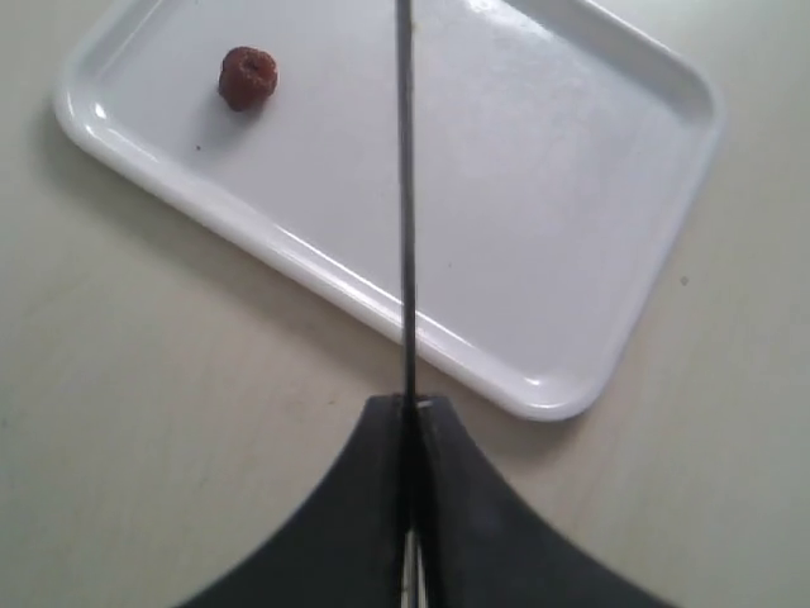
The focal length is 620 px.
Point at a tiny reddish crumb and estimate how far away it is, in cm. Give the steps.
Position in the image: (248, 79)
Edge pixels: (248, 47), (248, 108)
Size in the image = 108 - 47 = 61 px
True size ≈ 2.5 cm
Distance from the camera = focal length × true size / size in the image = 620 × 2.5 / 61 = 25.4 cm
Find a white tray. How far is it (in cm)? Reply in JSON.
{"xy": [566, 132], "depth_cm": 29.6}
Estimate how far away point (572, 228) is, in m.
0.285
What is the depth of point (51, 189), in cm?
25.8
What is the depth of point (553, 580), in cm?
6.2
